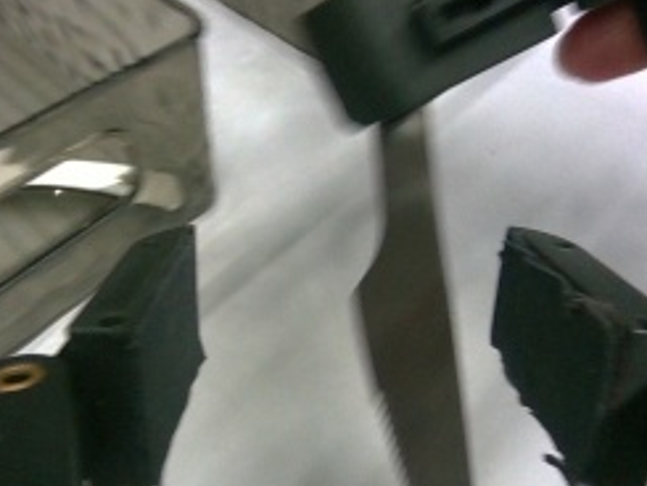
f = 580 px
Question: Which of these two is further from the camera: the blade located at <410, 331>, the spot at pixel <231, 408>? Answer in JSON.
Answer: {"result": "spot at pixel <231, 408>"}

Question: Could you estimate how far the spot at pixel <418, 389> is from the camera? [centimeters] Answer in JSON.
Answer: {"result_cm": 12.1}

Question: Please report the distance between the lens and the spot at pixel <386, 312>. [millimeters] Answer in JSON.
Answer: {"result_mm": 117}

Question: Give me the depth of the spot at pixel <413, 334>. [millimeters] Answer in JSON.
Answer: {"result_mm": 118}

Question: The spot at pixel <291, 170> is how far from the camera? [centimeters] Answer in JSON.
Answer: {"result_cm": 23.6}

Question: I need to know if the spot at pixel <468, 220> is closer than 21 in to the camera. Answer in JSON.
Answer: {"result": true}

